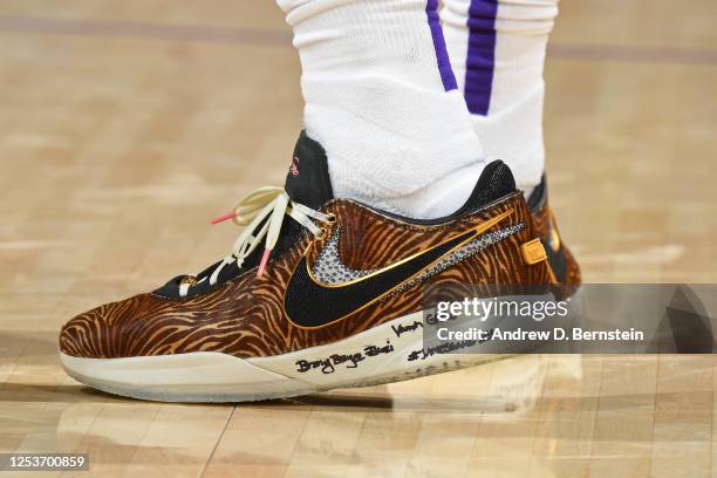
Between the spot at (101,232) and the shoe tongue near (309,173), the one closer to the camera is the shoe tongue near (309,173).
The basketball sneaker near (313,295) lies at a distance from the spot at (380,169) of about 0.09 m.
In this image, the depth of the white midsole near (275,371) is roughly 1.35 m.
The camera is separated from the basketball sneaker near (313,295) by 1.35 m.
From where the picture was taken, the spot at (380,169) is about 1.35 m away.
Relative to the camera, the spot at (143,347) sits at a depth of 1.37 m.
Measured point to point, the white midsole near (275,371) and the shoe tongue near (309,173) are 0.13 m apart.
